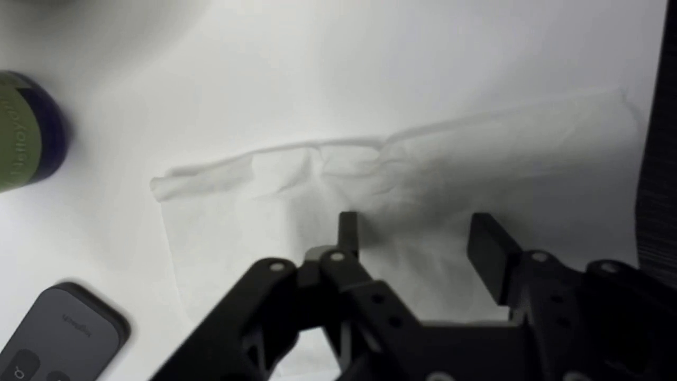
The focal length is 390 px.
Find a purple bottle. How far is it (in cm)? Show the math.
Location: (31, 132)
Edge pixels: (34, 82), (34, 182)
Size in pixels = 182 − 82 = 100 px
Actual size ≈ 4.3 cm
Distance from the camera = focal length × actual size / size in pixels = 390 × 4.3 / 100 = 16.8 cm
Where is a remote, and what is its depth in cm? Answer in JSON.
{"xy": [63, 344], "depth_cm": 19.8}
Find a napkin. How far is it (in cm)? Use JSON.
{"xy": [222, 233], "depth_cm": 18.4}
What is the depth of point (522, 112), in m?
0.16
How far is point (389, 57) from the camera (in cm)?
15.8
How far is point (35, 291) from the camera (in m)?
0.20
